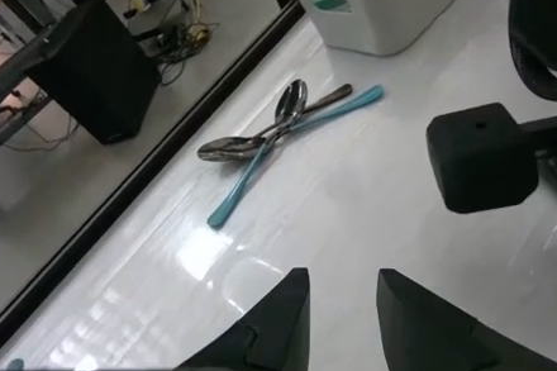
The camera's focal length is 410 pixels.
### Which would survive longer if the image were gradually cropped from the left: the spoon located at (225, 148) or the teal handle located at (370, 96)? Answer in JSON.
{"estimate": "the teal handle"}

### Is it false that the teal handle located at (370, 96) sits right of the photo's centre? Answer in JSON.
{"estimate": "no"}

